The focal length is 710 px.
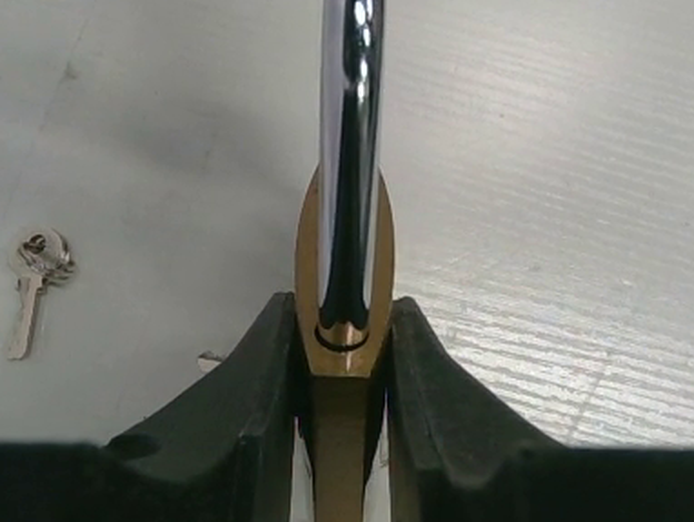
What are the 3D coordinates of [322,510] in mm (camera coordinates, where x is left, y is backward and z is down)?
(4, -118, 41)

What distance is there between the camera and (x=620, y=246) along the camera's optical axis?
18.3 cm

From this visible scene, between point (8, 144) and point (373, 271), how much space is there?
0.432ft

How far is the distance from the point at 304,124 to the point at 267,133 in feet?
0.03

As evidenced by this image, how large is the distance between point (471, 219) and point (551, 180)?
24 mm

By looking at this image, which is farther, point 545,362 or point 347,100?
point 545,362

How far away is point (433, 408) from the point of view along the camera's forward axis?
0.291 feet

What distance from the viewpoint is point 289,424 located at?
86 millimetres

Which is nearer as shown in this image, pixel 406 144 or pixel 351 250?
pixel 351 250

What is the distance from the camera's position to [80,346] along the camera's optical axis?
0.598 feet

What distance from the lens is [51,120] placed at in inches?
7.67

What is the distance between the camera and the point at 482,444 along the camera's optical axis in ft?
0.25

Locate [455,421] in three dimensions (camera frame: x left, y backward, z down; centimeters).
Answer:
(-1.3, -8.4, 1.9)

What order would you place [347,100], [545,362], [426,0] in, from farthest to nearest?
[426,0]
[545,362]
[347,100]

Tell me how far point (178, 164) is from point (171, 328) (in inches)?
1.73

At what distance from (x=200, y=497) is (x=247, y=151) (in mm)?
154

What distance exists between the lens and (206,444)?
75 mm

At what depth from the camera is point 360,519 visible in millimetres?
121

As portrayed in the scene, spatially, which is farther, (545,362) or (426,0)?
(426,0)

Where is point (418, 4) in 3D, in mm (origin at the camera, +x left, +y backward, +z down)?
(-21, -199, -74)

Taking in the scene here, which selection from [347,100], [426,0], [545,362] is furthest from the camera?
[426,0]

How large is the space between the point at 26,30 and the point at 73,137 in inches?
1.47

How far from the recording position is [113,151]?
0.19 meters
